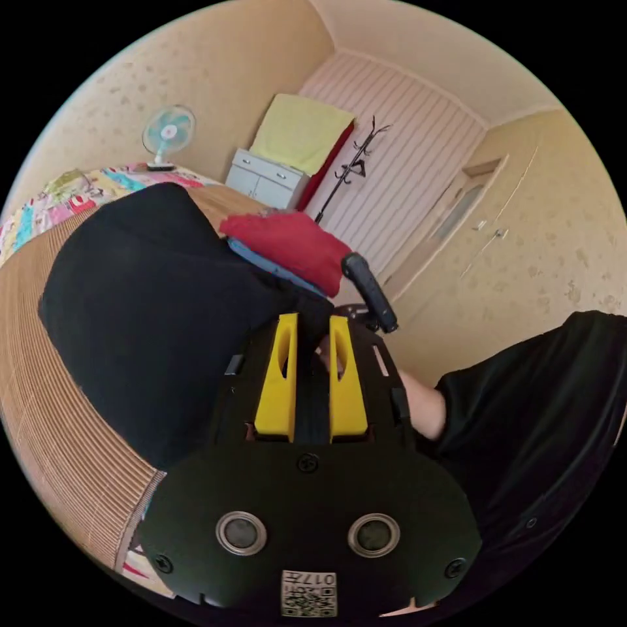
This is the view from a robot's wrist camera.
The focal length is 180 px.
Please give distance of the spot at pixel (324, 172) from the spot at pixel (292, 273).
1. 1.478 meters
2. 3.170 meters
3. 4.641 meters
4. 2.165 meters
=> 4. 2.165 meters
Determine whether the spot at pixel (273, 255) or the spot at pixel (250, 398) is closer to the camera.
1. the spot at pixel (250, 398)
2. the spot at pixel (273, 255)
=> 1. the spot at pixel (250, 398)
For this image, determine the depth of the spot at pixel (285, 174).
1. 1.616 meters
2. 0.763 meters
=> 1. 1.616 meters
